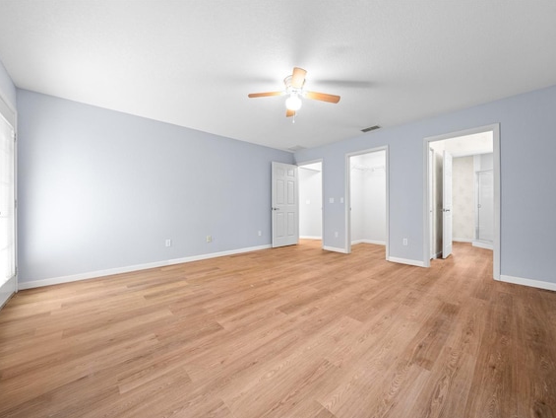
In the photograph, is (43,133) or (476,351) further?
(43,133)

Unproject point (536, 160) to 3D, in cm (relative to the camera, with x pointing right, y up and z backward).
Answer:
(334, 63, -285)

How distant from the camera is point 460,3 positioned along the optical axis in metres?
1.66

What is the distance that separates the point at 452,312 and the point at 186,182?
171 inches

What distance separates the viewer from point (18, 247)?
2896 mm

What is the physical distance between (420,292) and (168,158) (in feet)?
14.5

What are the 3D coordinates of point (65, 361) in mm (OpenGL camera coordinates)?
(-1456, -1042, -1553)

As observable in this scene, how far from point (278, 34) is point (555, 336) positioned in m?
3.37

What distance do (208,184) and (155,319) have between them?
2.98 meters

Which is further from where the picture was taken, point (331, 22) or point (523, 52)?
point (523, 52)

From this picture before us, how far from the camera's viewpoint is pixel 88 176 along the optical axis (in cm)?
335

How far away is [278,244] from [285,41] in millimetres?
4500

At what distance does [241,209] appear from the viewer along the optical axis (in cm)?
521

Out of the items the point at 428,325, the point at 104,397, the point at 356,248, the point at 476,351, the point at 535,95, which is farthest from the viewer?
the point at 356,248

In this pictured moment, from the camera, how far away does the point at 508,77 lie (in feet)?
8.44

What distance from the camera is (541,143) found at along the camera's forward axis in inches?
111

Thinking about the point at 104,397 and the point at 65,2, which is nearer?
the point at 104,397

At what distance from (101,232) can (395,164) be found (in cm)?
510

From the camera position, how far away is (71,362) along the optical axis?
154 centimetres

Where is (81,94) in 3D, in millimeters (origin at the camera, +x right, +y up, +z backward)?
(-2646, 1543, -3046)

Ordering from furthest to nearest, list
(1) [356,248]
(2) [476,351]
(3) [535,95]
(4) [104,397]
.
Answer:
(1) [356,248]
(3) [535,95]
(2) [476,351]
(4) [104,397]

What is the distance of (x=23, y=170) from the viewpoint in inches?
115

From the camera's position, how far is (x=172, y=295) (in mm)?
2696
